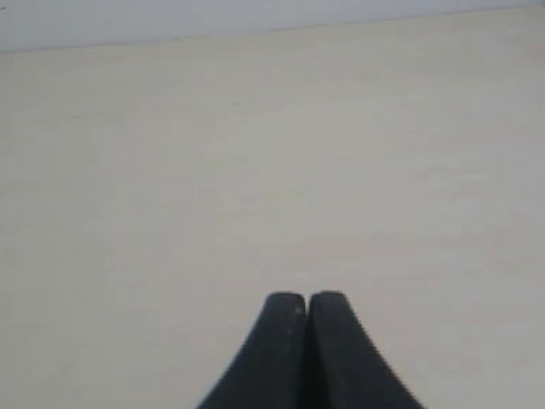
Prompt: The spot at column 443, row 73 nearer to the lens than the spot at column 20, row 310?
Response: No

Prompt: Checking: how far is the spot at column 480, row 80 from my camera right now, in cm?
Response: I'd say 57.6 centimeters.

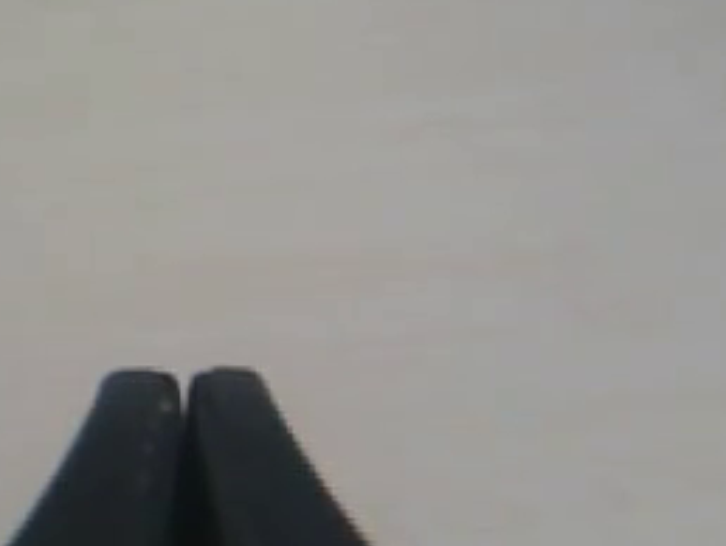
Prompt: The spot at column 133, row 91 nearer to the lens than the spot at column 595, row 536?
Response: No

Prompt: Checking: how far is the spot at column 476, row 305 from my camera right now, in cm?
Response: I'd say 40.9 centimeters.

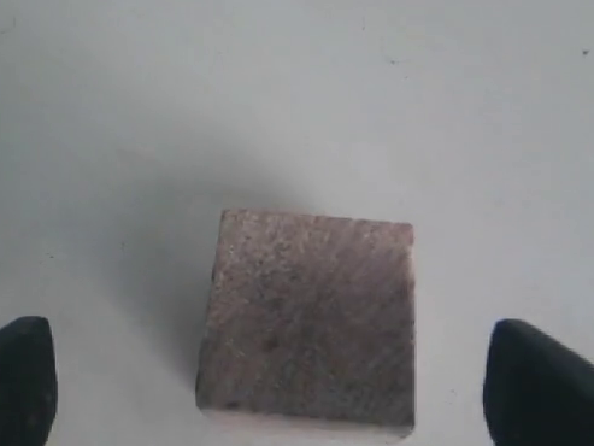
Prompt: The spot at column 178, row 45 nearer to the lens than the spot at column 248, row 246?
Response: No

Prompt: Checking: how far is the spot at column 550, row 188 from my camera right now, in cm?
Response: I'd say 20.2 centimeters.

